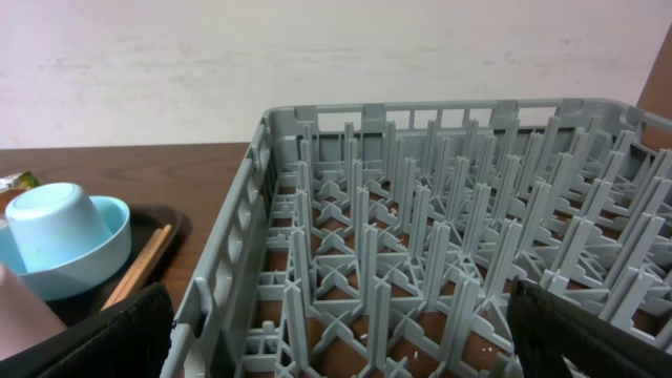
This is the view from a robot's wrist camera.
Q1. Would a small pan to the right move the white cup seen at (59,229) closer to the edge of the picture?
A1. yes

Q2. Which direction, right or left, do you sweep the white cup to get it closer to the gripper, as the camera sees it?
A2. right

